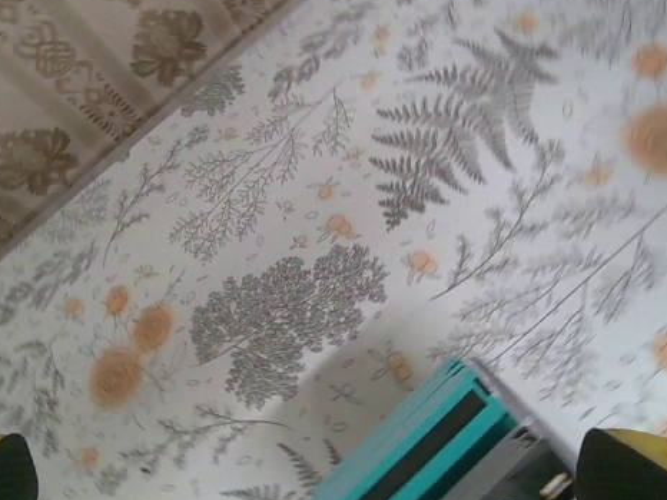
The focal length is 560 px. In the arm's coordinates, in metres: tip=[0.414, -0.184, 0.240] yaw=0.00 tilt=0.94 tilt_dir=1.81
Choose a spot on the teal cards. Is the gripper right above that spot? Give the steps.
Teal cards: at (417, 462)
Where the gripper would land: (428, 494)
Offset right in the picture ≈ -0.002 m
Offset up in the picture ≈ 0.012 m
Picture right, in the arm's axes = (cos(yaw), sin(yaw)) = (cos(0.00), sin(0.00)) = (1.000, 0.000)
Picture up, in the arm's axes = (-sin(yaw), cos(yaw)) = (0.000, 1.000)
Move = offset right × picture right + offset up × picture up = -0.002 × (1.000, 0.000) + 0.012 × (0.000, 1.000) = (-0.002, 0.012) m
Target = tip + move = (0.414, -0.184) + (-0.002, 0.012) = (0.412, -0.172) m
Distance to move = √((-0.002)² + 0.012²) = 0.012 m
Lined up (within 0.02 m)? 0.012 < 0.02, so yes
